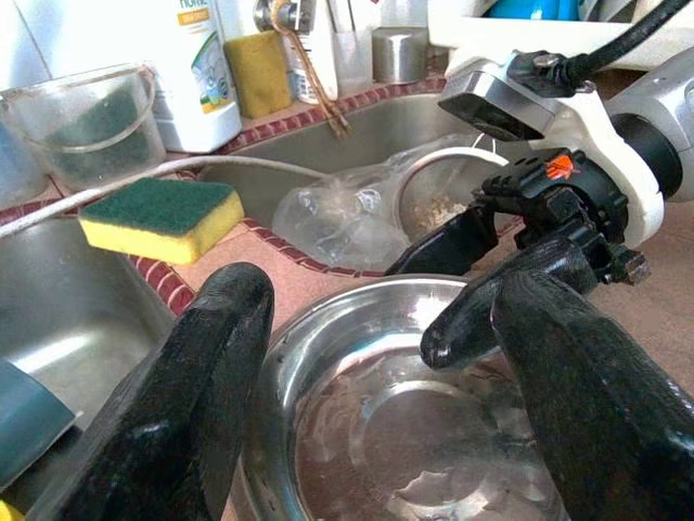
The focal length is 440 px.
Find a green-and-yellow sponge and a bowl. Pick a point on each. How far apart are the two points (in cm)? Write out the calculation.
Green-and-yellow sponge: at (169, 221), depth: about 29.4 cm
Bowl: at (362, 433), depth: about 17.7 cm
Difference across the image: about 15.9 cm
Depth difference = 29.4 - 17.7 = 11.7 cm
Straight-line distance = sqrt(difference across the image^2 + depth difference^2) = sqrt(15.9^2 + 11.7^2) = 19.7 cm
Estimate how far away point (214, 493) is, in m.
0.07
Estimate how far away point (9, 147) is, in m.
0.38
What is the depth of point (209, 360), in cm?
6.6
